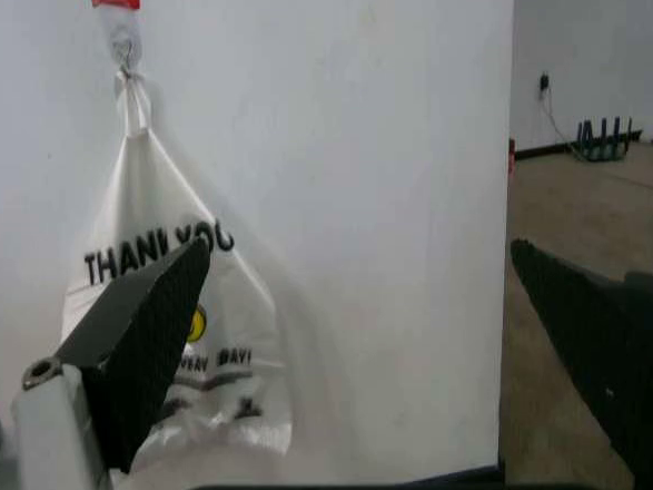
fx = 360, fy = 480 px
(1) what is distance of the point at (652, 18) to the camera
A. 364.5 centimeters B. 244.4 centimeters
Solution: B.
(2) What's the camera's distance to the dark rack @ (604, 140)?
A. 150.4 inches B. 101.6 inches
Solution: B.
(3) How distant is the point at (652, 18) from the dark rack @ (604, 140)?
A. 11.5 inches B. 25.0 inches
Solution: B.
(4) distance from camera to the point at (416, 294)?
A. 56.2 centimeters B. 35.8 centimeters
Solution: A.
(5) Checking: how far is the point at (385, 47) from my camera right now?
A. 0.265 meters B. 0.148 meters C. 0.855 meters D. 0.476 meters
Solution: D.
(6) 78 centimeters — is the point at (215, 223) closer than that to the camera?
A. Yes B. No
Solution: A.
